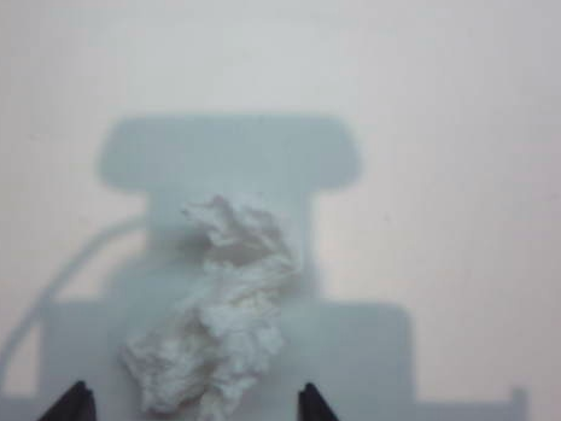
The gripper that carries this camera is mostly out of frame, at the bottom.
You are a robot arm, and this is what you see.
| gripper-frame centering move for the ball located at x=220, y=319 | 1 mm left / 42 mm down. |
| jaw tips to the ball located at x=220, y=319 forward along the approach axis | 62 mm. |
